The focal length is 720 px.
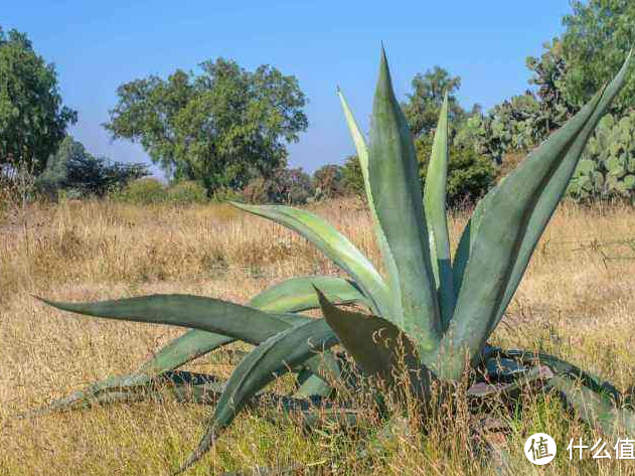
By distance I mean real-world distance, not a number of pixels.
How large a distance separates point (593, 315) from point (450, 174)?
990 centimetres

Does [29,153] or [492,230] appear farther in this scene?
[29,153]

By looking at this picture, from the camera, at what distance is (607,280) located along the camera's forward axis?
5639mm

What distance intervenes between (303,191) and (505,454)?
31.6 metres

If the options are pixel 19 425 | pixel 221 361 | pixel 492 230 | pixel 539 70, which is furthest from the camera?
pixel 539 70

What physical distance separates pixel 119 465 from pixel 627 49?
16469 millimetres

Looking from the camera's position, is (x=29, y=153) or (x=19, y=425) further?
(x=29, y=153)

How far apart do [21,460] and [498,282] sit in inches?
64.7

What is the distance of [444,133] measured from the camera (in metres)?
2.36

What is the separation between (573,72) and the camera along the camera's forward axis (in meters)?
16.3

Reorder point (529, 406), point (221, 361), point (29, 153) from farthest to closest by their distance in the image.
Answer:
point (29, 153) → point (221, 361) → point (529, 406)

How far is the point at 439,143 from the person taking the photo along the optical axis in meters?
2.37

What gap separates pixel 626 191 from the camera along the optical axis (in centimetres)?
1246

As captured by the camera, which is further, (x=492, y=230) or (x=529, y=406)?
(x=529, y=406)

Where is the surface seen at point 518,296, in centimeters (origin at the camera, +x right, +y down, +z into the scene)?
(146, 42, 521)

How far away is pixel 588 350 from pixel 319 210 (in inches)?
359

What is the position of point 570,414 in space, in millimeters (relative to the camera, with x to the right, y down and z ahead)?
(839, 585, 2375)

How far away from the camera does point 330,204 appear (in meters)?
15.1

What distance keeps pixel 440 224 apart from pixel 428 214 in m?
0.05

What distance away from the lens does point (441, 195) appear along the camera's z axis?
230 cm

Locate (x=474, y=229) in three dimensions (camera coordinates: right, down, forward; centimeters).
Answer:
(50, -3, 228)

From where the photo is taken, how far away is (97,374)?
319 centimetres

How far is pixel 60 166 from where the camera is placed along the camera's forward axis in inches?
1359
